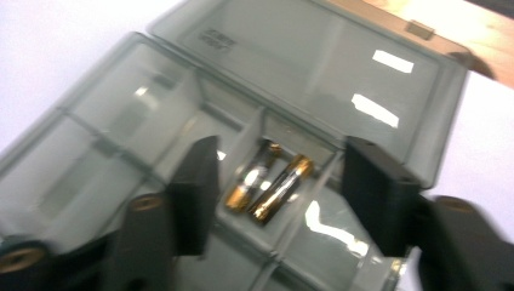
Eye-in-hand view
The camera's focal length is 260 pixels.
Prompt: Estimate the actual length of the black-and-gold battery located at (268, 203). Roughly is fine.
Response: 5 cm

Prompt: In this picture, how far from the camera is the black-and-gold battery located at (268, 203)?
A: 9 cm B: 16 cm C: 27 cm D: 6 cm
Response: B

